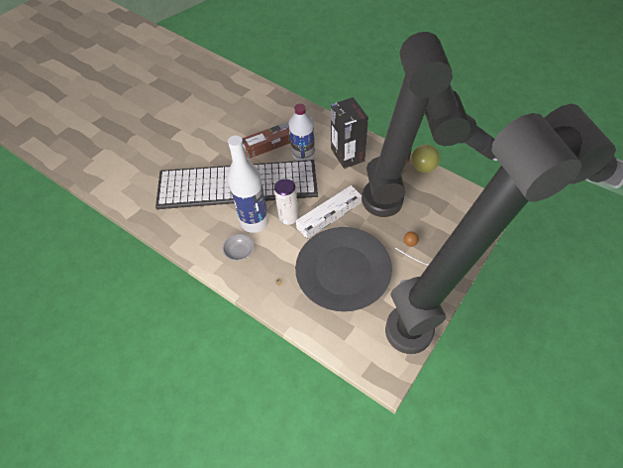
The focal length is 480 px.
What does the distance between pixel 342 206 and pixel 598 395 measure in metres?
1.439

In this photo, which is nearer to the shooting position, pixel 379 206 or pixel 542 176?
pixel 542 176

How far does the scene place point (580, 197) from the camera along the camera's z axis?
2.398 metres

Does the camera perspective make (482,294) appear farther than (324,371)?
Yes

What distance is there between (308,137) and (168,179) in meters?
0.403

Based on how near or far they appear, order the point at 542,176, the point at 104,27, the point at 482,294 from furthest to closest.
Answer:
the point at 482,294
the point at 104,27
the point at 542,176

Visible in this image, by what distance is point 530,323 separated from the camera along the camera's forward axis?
2.032 metres

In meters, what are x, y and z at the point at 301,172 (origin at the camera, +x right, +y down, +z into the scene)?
(-0.027, -0.176, 1.363)

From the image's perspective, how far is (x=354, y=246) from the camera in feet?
4.047

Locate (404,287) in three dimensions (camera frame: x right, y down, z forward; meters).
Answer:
(0.192, 0.109, 0.971)

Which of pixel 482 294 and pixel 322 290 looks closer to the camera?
pixel 322 290

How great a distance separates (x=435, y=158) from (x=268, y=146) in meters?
0.483

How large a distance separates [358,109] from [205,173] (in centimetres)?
46.1

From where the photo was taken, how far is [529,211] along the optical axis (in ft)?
7.749

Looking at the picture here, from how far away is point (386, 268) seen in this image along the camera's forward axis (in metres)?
1.181

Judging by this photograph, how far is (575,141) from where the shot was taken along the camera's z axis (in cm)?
66.8

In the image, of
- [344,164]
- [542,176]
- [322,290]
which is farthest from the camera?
[344,164]

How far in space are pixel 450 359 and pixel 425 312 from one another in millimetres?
1153

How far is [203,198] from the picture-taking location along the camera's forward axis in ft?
4.339

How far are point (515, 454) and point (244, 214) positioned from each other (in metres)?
1.403

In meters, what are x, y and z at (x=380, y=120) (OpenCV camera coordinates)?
(0.403, -0.660, 2.753)

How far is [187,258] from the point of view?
124.1 cm

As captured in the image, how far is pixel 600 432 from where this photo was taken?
177.2cm
